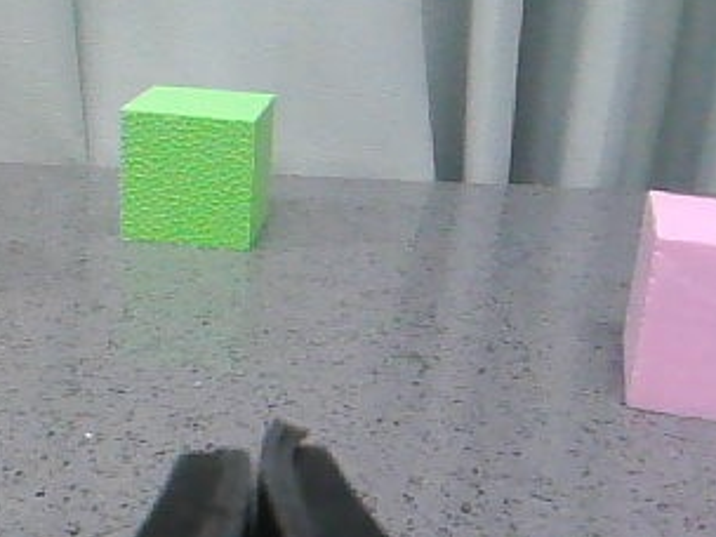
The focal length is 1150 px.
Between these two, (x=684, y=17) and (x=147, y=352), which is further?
(x=684, y=17)

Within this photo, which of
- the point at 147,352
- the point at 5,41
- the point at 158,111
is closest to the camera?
the point at 147,352

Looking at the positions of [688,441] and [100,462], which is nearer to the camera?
[100,462]

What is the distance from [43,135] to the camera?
24.64 inches

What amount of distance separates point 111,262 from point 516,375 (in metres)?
0.18

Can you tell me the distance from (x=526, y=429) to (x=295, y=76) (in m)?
0.32

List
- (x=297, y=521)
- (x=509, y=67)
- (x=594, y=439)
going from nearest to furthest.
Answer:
(x=297, y=521) < (x=594, y=439) < (x=509, y=67)

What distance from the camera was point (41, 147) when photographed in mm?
629

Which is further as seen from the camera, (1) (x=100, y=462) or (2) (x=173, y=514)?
(1) (x=100, y=462)

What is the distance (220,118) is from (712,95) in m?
0.33

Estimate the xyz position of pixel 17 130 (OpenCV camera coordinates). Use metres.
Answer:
(-0.188, -0.076, 0.623)

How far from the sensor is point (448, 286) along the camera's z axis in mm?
492

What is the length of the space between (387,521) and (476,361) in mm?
117

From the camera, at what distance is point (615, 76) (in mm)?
661

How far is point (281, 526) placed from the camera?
102mm

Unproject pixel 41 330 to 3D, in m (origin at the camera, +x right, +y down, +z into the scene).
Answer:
(-0.115, 0.023, 0.411)

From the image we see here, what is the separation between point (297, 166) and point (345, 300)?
7.74 inches

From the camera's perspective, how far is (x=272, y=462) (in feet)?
0.38

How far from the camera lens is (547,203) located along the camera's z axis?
627 millimetres

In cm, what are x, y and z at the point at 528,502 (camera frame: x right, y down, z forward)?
(4.7, 6.5, 32.8)

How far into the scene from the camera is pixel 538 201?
63.1cm

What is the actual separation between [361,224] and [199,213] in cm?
9.2

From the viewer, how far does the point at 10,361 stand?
0.39 meters
